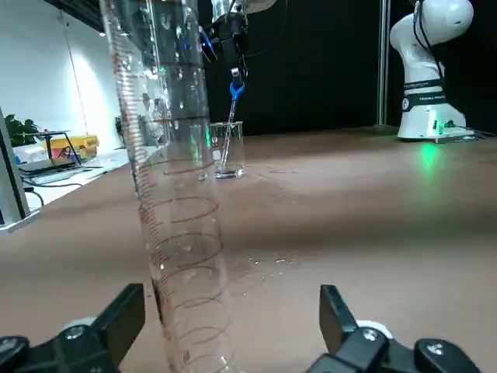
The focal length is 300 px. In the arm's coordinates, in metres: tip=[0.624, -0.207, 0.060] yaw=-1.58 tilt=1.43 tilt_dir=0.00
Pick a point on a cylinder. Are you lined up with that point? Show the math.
Cylinder: at (152, 34)
Going straight down, the gripper lands: below the image
Error right in the image ≈ -0.012 m
Error up in the image ≈ -0.029 m (as if seen from straight overhead; perspective puts the point's pixel above the landing spot)
Image right, in the arm's axes = (cos(yaw), sin(yaw)) = (cos(-1.58), sin(-1.58)) = (-0.009, -1.000)
Image up, in the arm's axes = (-sin(yaw), cos(yaw)) = (1.000, -0.009)
Move = error right × image right + error up × image up = -0.012 × (-0.009, -1.000) + (-0.029) × (1.000, -0.009) = (-0.029, 0.012) m
Target = tip + move = (0.624, -0.207) + (-0.029, 0.012) = (0.595, -0.195) m
Length of the move = √((-0.029)² + 0.012²) = 0.031 m
Lined up (within 0.02 m)? 0.031 ≥ 0.02, so no
